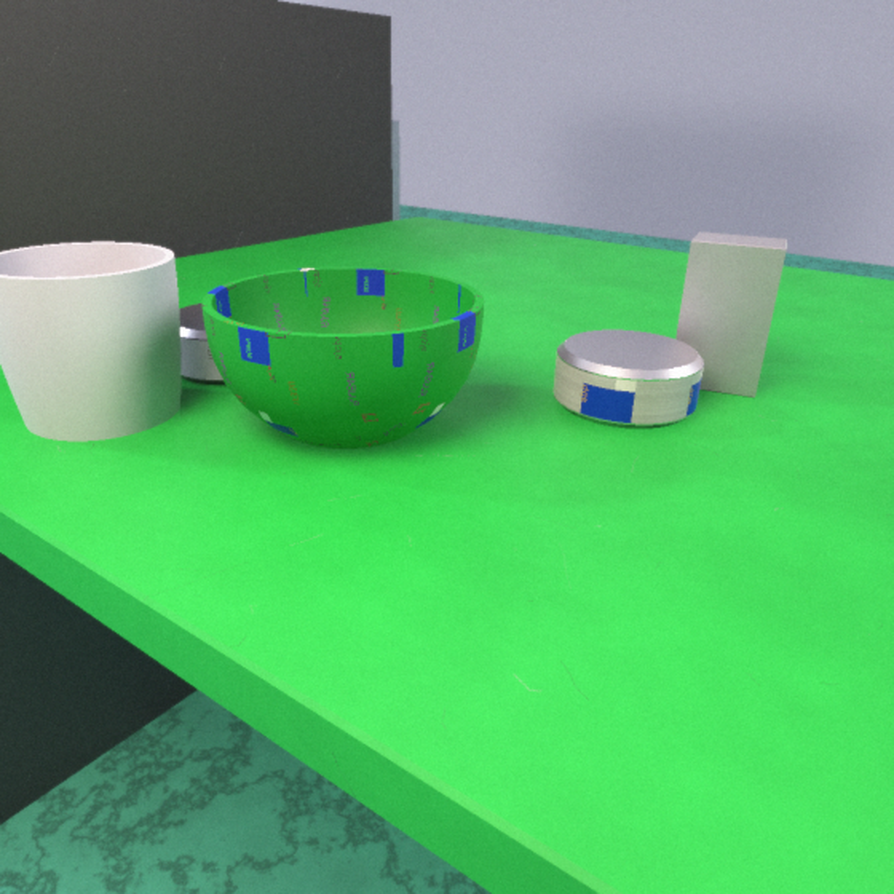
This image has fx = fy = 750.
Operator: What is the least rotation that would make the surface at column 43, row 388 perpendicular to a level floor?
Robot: 6 deg
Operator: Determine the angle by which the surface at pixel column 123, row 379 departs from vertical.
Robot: 6 deg
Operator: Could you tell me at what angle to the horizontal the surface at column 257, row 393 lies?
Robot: 71 deg
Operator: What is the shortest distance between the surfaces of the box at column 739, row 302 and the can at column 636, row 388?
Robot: 0.7 centimeters
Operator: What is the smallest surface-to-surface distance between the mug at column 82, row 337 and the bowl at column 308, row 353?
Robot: 2.0 centimeters
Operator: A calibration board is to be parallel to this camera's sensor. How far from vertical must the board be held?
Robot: 25 deg
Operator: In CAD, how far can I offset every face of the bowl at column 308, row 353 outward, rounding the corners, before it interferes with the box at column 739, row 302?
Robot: 13.7 centimeters
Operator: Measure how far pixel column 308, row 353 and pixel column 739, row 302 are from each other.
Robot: 26.9 centimeters
